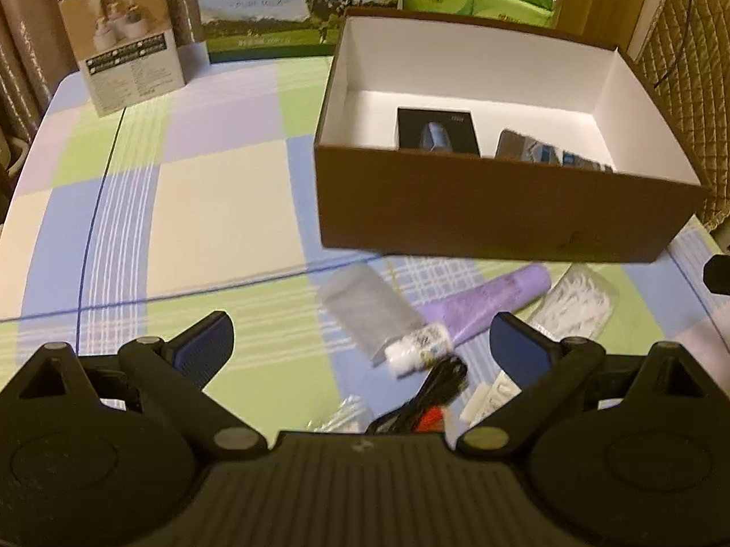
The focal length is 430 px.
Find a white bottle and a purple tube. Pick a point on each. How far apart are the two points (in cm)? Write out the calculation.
White bottle: at (416, 351), depth ≈ 29.0 cm
Purple tube: at (466, 313), depth ≈ 32.3 cm
Gap in the image plane ≈ 4.8 cm
Depth gap = 32.3 − 29.0 = 3.3 cm
Distance = √(gap in the image plane² + depth gap²) = √(4.8² + 3.3²) = 5.8 cm
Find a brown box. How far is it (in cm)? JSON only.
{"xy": [574, 93], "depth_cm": 49.3}
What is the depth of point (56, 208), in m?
0.391
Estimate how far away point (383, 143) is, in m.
0.463
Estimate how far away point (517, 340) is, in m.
0.115
